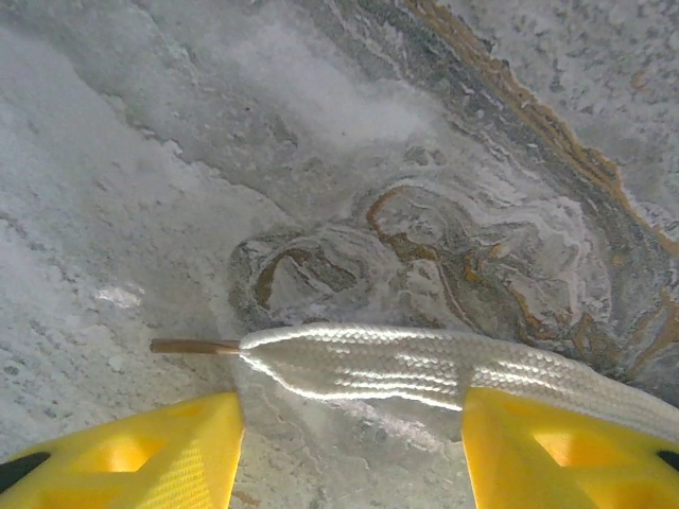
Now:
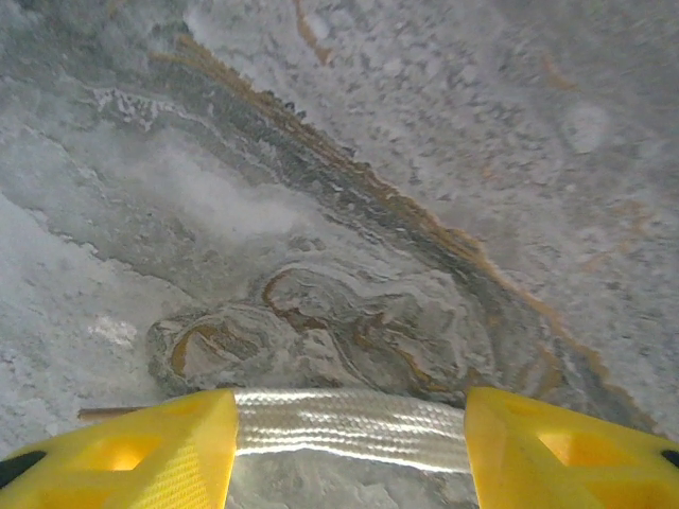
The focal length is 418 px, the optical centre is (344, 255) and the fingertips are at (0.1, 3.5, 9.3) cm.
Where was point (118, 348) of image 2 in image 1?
[196, 271]
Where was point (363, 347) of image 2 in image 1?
[472, 283]
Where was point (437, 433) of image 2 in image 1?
[542, 385]
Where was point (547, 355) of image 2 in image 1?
[671, 304]
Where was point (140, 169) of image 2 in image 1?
[241, 50]
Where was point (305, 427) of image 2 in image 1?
[401, 371]
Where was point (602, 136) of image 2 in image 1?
out of view
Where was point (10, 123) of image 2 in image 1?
out of view
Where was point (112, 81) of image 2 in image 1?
out of view
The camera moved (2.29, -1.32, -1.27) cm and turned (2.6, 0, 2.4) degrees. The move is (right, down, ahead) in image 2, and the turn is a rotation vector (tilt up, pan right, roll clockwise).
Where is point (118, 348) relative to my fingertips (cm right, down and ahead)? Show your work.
Match in image 1: (196, 271)
Lens distortion: small
Without the rotation = (196, 271) rotated by (-2.6, 0, -2.4) degrees = (197, 296)
Parallax in x = 197 - 118 = 79 px
Pixels from centre = 197 - 344 = -147 px
Depth = (focal length * move right - pixels from centre * move ahead) / parallax = (418 * 2.29 - (-147) * (-1.27)) / 79 = (957.22 - 186.69) / 79 = 770.53 / 79 = 9.8 cm
Right of the camera = (x - centre x) * depth / focal length = (118 - 344) * 9.8 / 418 = -5.3 cm
Down from the camera = (y - centre y) * depth / focal length = (348 - 255) * 9.8 / 418 = 2.2 cm
Offset = (right, down, depth) - fingertips = (-5.3, 2.2, 9.8) - (0.1, 3.5, 9.3) = (-5.4, -1.3, 0.5) cm
Would the fingertips close on that exact spot? no
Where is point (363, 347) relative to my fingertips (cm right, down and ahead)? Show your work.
Match in image 1: (472, 283)
Lens distortion: small
Without the rotation = (472, 283) rotated by (-2.6, 0, -2.4) degrees = (474, 297)
Parallax in x = 474 - 363 = 111 px
Pixels from centre = 474 - 344 = 130 px
Depth = (focal length * move right - pixels from centre * move ahead) / parallax = (418 * 2.29 - 130 * (-1.27)) / 111 = (957.22 - (-165.1)) / 111 = 1122.32 / 111 = 10.1 cm
Right of the camera = (x - centre x) * depth / focal length = (363 - 344) * 10.1 / 418 = 0.5 cm
Down from the camera = (y - centre y) * depth / focal length = (347 - 255) * 10.1 / 418 = 2.2 cm
Offset = (right, down, depth) - fingertips = (0.5, 2.2, 10.1) - (0.1, 3.5, 9.3) = (0.4, -1.3, 0.8) cm
Would the fingertips close on that exact spot? maybe
